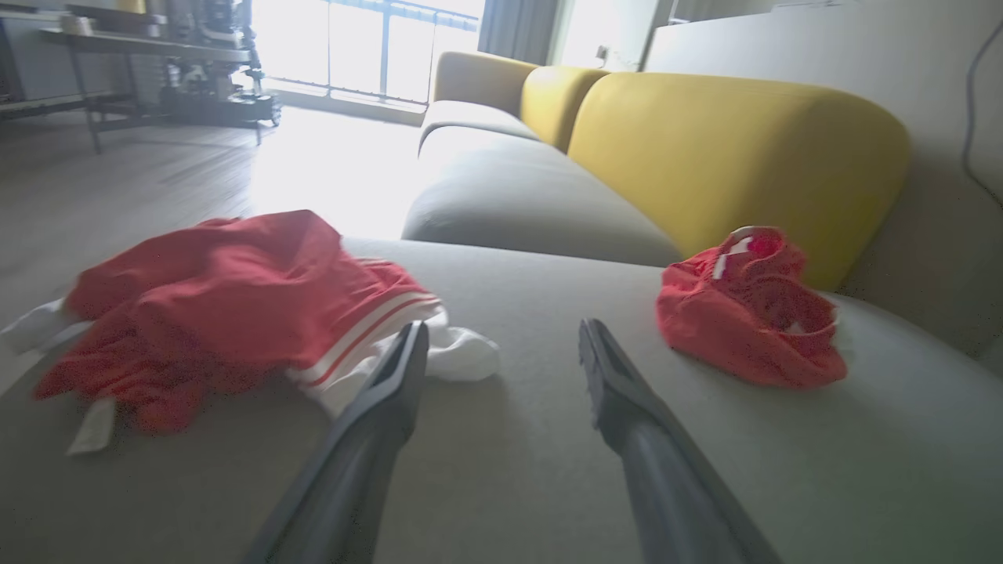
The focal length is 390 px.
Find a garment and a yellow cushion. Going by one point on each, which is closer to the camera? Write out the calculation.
Garment: pixel (743, 318), depth: about 33.1 cm
Yellow cushion: pixel (729, 153), depth: about 72.6 cm
Depths: 33.1 < 72.6
Answer: garment
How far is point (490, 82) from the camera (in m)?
2.415
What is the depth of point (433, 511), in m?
0.205
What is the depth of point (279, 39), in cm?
292.9
